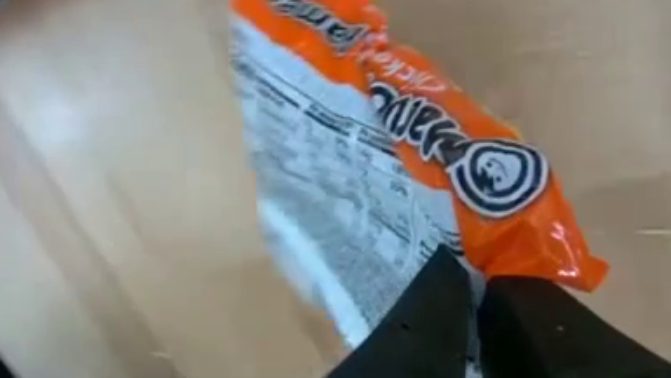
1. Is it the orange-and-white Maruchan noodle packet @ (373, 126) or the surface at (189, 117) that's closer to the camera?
the orange-and-white Maruchan noodle packet @ (373, 126)
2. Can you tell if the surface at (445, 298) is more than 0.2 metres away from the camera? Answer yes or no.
no
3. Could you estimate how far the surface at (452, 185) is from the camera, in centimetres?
9.8 centimetres
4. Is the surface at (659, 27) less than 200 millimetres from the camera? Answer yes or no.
yes
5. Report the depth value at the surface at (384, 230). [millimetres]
119 millimetres
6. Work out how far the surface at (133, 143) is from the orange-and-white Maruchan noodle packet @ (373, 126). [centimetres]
13.8 centimetres
